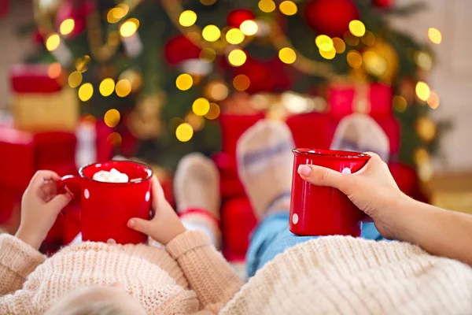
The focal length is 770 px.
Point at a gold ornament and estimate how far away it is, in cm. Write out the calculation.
Pixel: (147, 117)
Endpoints: (138, 138), (158, 92)
Size in pixels = √((158 − 138)² + (138 − 92)²) = 50 px
Real size ≈ 14.5 cm
Depth = focal length × real size ÷ size in pixels = 770 × 14.5 ÷ 50 = 223.3 cm
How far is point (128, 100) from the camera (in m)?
2.247
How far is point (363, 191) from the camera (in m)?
1.117
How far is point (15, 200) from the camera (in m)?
1.833
